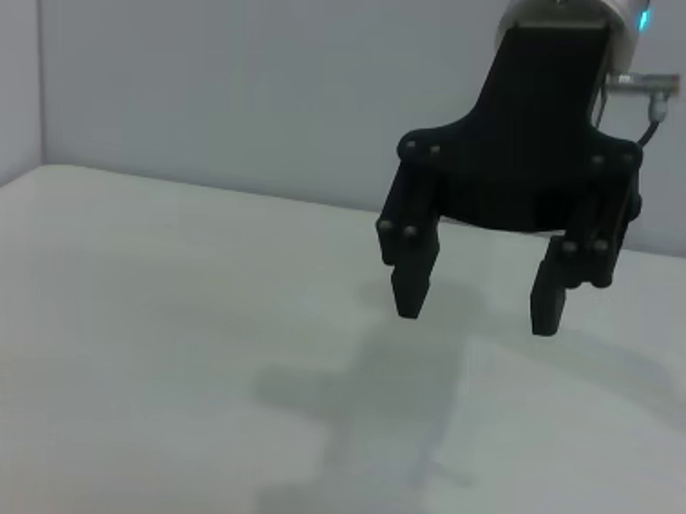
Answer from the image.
How far is point x=53, y=192 from me, looking through this camera? Answer in m. Format: JSON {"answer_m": 0.890}
2 m — is point x=491, y=377 closer than that to the camera? Format: JSON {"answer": true}
Range to point x=659, y=66? Answer in m. Format: JSON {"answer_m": 0.837}
Is point x=75, y=498 nearer the camera than point x=567, y=210, or is it the reverse? Format: JSON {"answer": "point x=567, y=210"}
Farther one, point x=641, y=111 or point x=408, y=227? Format: JSON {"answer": "point x=641, y=111"}
